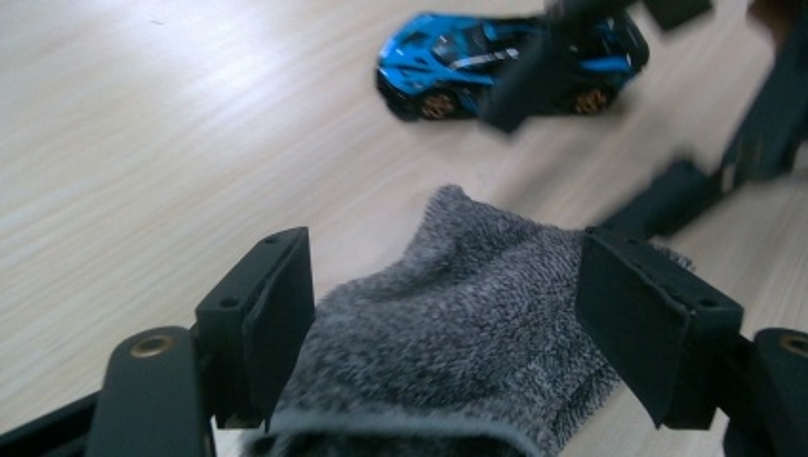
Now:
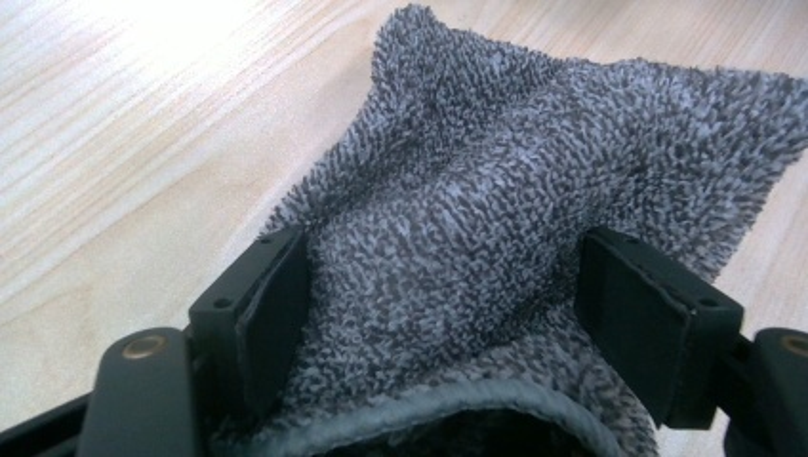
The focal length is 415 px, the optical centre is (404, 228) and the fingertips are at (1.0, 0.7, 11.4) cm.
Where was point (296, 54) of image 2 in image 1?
[366, 193]
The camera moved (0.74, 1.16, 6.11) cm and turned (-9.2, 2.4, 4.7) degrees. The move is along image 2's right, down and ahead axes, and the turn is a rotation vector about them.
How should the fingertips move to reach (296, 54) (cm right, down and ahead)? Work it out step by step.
Same point in image 1: (366, 193)
Lens distortion: small
With the camera's turn undone = (366, 193) rotated by (9.2, -2.4, -4.7) degrees = (342, 128)
Shift in y = 128 - 54 = 74 px
Pixels from centre = 128 - 228 = -100 px
Depth = (focal length × move down - pixels from centre × move ahead) / shift = (415 × 1.16 - (-100) × 6.11) / 74 = (481.4 - (-611)) / 74 = 1092.4 / 74 = 14.8 cm
Right of the camera = (x - centre x) × depth / focal length = (296 - 404) × 14.8 / 415 = -3.9 cm
Down from the camera = (y - centre y) × depth / focal length = (54 - 228) × 14.8 / 415 = -6.2 cm
Offset = (right, down, depth) - fingertips = (-3.9, -6.2, 14.8) - (1.0, 0.7, 11.4) = (-4.9, -6.9, 3.4) cm
Would closing now pinch that exact spot? no
